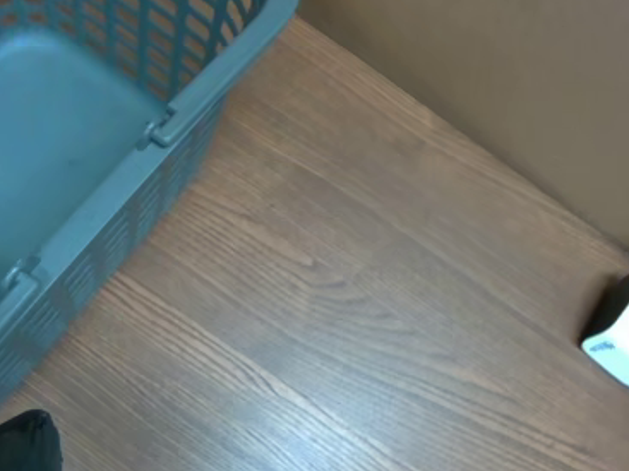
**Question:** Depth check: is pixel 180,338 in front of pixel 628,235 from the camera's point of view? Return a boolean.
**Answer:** true

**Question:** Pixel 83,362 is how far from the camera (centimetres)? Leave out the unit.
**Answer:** 50.4

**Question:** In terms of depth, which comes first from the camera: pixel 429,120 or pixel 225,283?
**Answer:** pixel 225,283

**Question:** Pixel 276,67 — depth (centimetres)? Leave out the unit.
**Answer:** 65.4

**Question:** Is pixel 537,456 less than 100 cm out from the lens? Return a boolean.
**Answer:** true

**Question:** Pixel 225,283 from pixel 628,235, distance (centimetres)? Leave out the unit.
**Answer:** 50.0

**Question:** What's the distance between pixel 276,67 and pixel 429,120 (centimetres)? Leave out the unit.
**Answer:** 19.5

